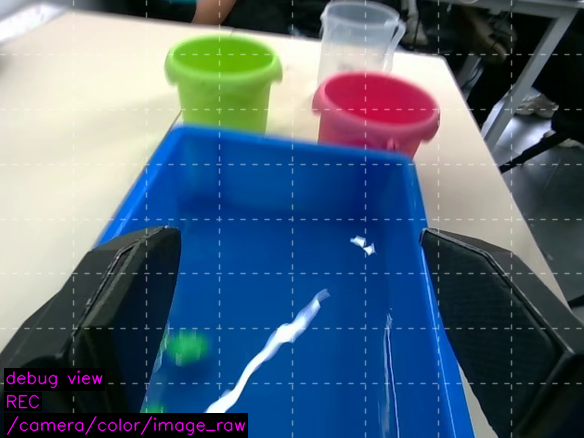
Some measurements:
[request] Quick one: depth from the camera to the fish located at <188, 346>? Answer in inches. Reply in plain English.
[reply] Relative to the camera, the fish located at <188, 346> sits at a depth of 8.5 inches.
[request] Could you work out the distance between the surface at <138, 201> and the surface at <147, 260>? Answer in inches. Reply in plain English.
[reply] The Euclidean distance from the surface at <138, 201> to the surface at <147, 260> measures 6.9 inches.
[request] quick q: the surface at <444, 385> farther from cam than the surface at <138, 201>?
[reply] no
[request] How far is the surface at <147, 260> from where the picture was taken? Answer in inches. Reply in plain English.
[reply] In camera coordinates, the surface at <147, 260> has a depth of 2.8 inches.
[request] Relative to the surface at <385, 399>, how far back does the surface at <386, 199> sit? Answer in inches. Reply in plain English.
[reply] The offset in depth of the surface at <386, 199> relative to the surface at <385, 399> is 3.6 inches.
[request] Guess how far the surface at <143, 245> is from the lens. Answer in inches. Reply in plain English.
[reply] The depth of the surface at <143, 245> is 2.9 inches.
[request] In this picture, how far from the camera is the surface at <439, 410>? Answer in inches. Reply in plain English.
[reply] The distance between the lens and the surface at <439, 410> is 6.3 inches.
